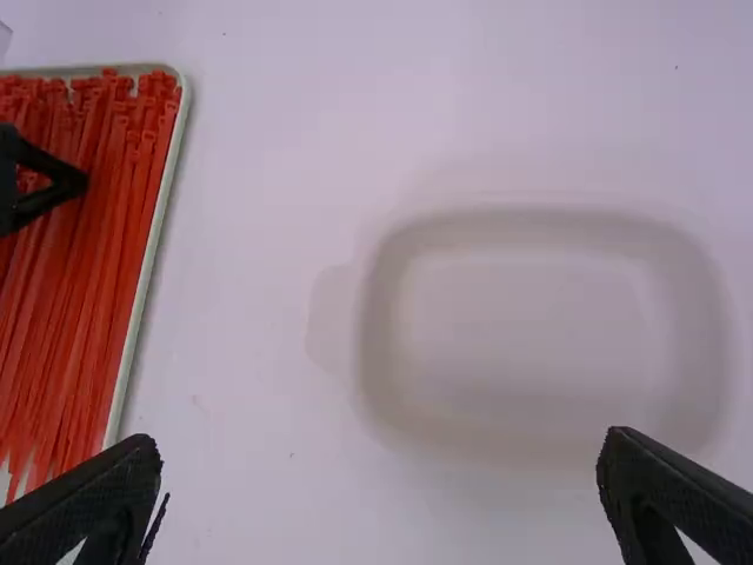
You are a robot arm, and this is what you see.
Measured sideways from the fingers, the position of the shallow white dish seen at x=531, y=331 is four inches right.
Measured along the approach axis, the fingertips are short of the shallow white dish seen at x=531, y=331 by six inches.
